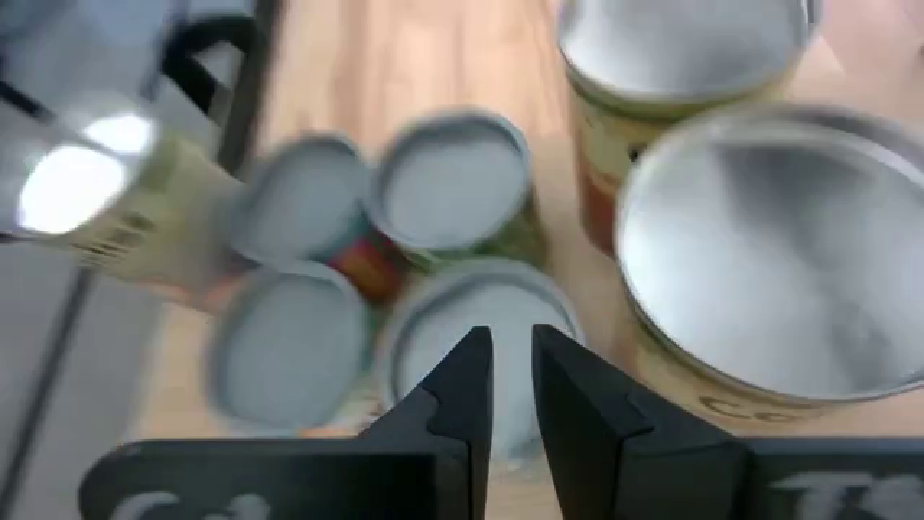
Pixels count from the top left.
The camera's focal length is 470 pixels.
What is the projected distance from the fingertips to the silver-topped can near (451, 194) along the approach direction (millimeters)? 72mm
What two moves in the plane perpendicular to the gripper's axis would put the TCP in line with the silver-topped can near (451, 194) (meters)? left: 0.016m, up: 0.022m
